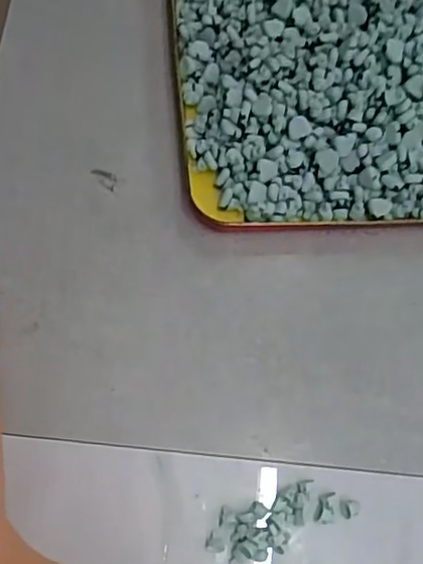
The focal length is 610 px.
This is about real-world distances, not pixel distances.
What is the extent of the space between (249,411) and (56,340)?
105 mm

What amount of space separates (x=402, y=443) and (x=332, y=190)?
5.47 inches

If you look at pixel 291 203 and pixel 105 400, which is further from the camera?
pixel 291 203

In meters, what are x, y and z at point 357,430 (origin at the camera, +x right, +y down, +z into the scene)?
(0.073, 0.074, 0.299)

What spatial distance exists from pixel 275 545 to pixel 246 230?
6.51 inches

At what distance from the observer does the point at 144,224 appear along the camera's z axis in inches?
13.71

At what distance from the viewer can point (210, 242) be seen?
34.4cm

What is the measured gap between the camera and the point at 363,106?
350 millimetres

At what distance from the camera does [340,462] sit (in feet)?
0.952

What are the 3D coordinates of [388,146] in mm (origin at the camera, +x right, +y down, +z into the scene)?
(94, -70, 345)

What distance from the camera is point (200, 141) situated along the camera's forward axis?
353 mm

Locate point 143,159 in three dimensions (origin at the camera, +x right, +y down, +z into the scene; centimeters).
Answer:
(-3.9, -6.7, 36.2)

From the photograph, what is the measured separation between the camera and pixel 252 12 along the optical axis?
1.237ft

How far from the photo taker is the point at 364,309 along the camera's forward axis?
1.079 ft

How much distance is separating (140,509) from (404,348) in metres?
0.158

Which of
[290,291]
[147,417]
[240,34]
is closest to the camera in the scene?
[147,417]

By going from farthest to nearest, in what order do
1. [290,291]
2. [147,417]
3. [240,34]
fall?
[240,34], [290,291], [147,417]

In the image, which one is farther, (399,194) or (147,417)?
(399,194)

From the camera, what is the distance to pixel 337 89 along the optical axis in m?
0.358

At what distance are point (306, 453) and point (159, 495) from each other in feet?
0.243

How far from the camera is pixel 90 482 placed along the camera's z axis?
0.279 m

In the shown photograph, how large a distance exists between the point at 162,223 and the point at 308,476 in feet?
0.519
